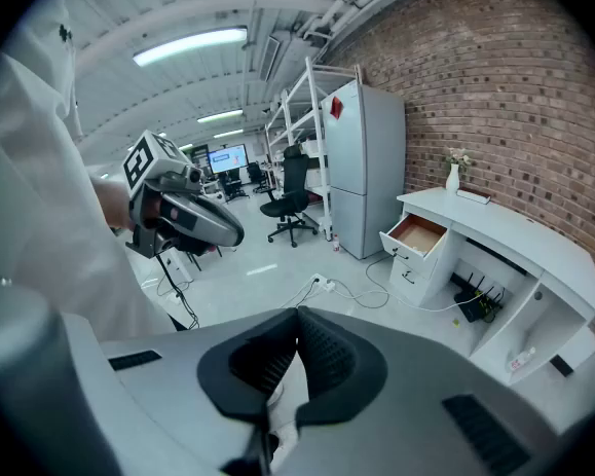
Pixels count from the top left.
Q: Distance of pixel (409, 127) from camera < 0.64 m?
A: no
Q: How far is pixel (258, 133) away from pixel (409, 127)?
A: 5.84 m
Q: Say the depth of pixel (195, 126).
A: 4.16 m
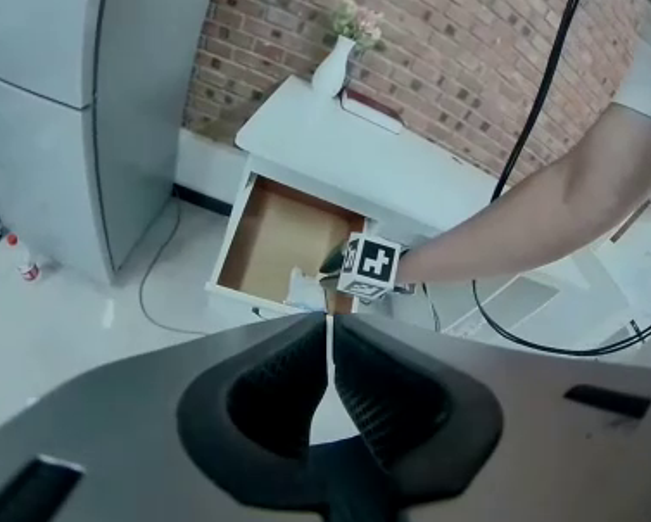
Q: Distance of pixel (182, 158) from camera < 2 m?
A: yes
Q: How far is pixel (328, 249) away from pixel (230, 130)?
A: 0.76 m
Q: Say the depth of pixel (175, 320).
A: 0.94 m
